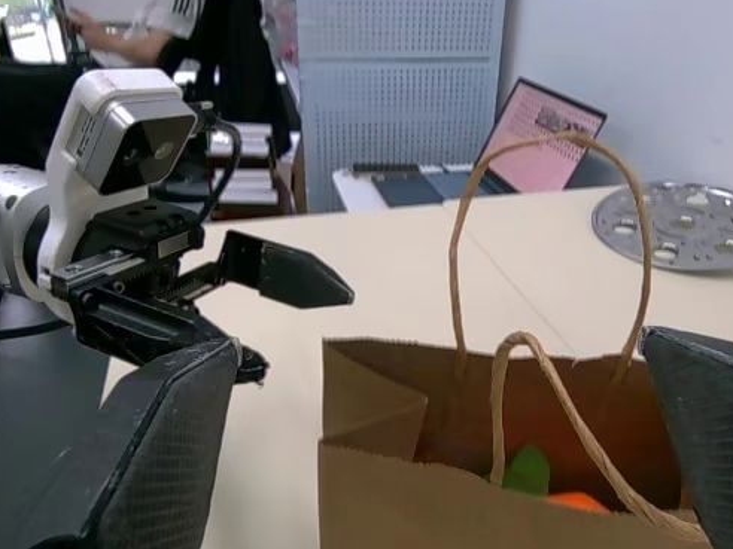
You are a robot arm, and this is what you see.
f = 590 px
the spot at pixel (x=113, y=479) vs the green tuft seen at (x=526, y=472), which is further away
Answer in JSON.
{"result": "green tuft seen at (x=526, y=472)"}
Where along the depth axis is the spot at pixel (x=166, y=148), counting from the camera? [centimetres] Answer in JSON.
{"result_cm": 24}
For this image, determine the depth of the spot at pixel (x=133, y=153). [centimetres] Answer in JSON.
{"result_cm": 23}
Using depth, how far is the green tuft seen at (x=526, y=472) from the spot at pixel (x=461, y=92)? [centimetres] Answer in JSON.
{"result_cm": 111}
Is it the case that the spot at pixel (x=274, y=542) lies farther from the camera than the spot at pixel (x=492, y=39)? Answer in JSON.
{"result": false}
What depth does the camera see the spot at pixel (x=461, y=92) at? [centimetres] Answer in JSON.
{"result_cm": 128}
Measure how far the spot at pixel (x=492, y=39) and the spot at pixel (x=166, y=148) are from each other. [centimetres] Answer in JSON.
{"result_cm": 114}
